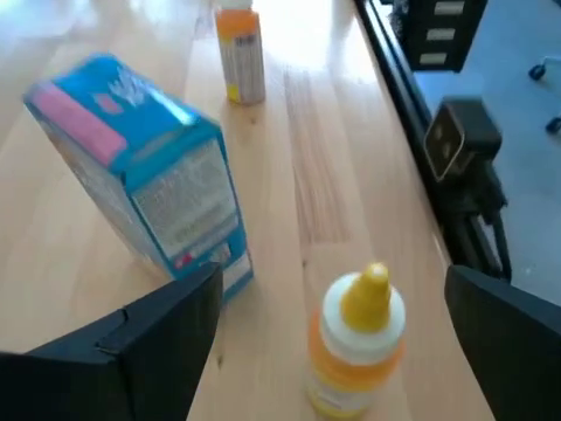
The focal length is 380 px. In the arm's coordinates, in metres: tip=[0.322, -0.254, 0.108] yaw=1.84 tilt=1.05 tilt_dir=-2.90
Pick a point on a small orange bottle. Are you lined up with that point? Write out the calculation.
Small orange bottle: pixel (355, 344)
Where the gripper would land, going straight down: (326, 307)
Error right in the picture ≈ 0.008 m
Error up in the picture ≈ -0.012 m
Picture right, in the arm's axes = (cos(yaw), sin(yaw)) = (cos(1.84), sin(1.84)) = (-0.266, 0.964)
Picture up, in the arm's axes = (-sin(yaw), cos(yaw)) = (-0.964, -0.266)
Move = error right × picture right + error up × picture up = 0.008 × (-0.266, 0.964) + (-0.012) × (-0.964, -0.266) = (0.009, 0.011) m
New position = tip + move = (0.322, -0.254) + (0.009, 0.011) = (0.331, -0.243) m
Distance to move = √(0.009² + 0.011²) = 0.014 m
Lined up (within 0.02 m)? 0.014 < 0.02, so yes
